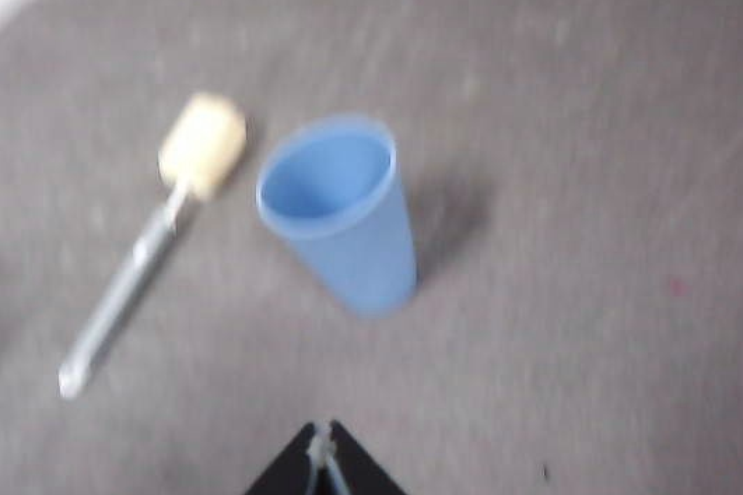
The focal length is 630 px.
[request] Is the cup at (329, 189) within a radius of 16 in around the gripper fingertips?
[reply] Yes.
